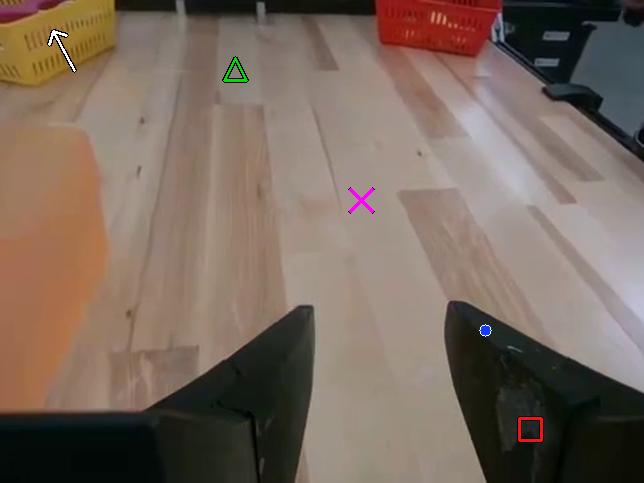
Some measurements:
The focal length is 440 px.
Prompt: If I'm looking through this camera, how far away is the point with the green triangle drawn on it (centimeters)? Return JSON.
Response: {"answer_cm": 47.9}

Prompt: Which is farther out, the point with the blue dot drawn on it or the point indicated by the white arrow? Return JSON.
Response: {"answer": "point indicated by the white arrow"}

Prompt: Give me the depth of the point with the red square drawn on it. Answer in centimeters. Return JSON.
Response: {"answer_cm": 6.6}

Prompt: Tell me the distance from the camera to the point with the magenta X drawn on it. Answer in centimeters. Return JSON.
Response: {"answer_cm": 31.0}

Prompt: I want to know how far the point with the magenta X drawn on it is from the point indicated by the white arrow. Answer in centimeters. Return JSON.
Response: {"answer_cm": 34.3}

